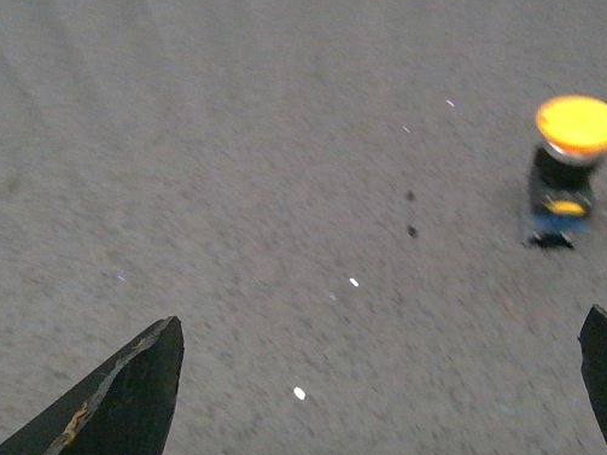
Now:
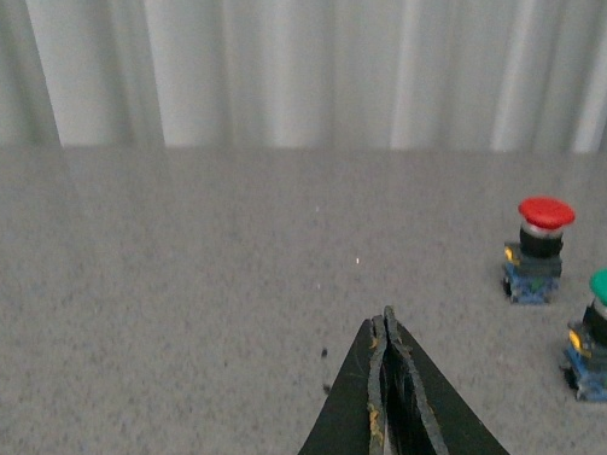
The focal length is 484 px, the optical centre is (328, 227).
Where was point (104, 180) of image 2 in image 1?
[185, 22]
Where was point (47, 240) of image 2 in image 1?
[135, 84]
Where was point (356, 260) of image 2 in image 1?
[449, 102]
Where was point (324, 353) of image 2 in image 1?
[409, 196]
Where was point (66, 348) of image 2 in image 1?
[160, 184]
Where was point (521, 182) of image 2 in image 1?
out of view
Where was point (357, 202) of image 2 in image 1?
[453, 39]
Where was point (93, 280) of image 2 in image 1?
[180, 122]
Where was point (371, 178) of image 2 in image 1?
[470, 12]
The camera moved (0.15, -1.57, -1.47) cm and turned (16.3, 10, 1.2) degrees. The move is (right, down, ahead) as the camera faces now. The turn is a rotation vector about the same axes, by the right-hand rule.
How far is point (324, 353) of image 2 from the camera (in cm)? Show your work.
Same point in image 1: (409, 196)
Lens distortion: small
Without the rotation = (409, 196) rotated by (-16.3, -10, -1.2) degrees = (325, 334)
Shift in y = 334 - 353 = -19 px
Pixels from centre = 334 - 227 = 107 px
Depth = (focal length * move down - pixels from centre * move ahead) / shift = (484 * (-1.57) - 107 * (-1.47)) / (-19) = (-759.88 - (-157.29)) / (-19) = -602.59 / (-19) = 31.7 cm
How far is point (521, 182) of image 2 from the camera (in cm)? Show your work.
Same point in image 1: out of view, so can't triangulate
Depth by eye: about 57.3 cm
